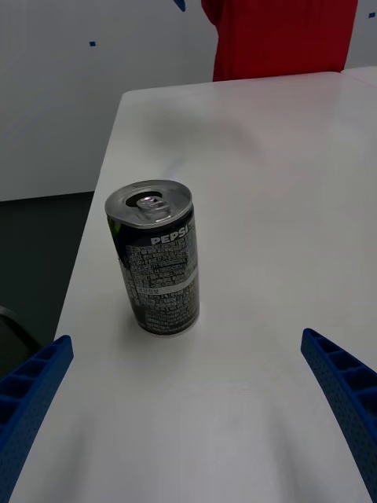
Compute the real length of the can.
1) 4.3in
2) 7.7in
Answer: 1
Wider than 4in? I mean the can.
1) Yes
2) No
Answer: 2
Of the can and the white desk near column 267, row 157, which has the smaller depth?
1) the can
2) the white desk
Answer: 1
